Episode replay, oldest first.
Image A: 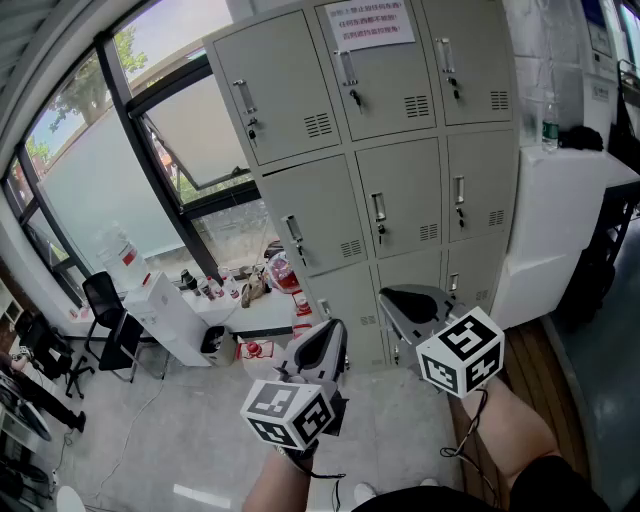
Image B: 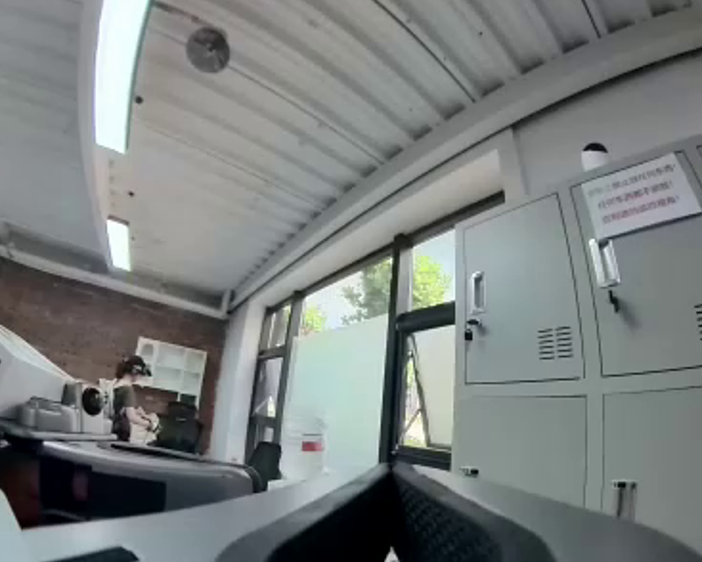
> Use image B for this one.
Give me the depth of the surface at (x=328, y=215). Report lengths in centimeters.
237 cm
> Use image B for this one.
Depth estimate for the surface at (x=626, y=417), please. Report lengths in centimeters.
30 cm
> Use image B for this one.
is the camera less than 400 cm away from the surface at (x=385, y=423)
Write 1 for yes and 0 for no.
1
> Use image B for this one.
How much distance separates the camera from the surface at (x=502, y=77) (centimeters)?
123 cm
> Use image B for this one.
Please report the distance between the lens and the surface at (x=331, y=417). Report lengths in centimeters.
221 cm
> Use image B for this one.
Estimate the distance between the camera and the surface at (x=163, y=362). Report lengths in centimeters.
380 cm
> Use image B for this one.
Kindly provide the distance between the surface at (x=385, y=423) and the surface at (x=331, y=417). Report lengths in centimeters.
76 cm
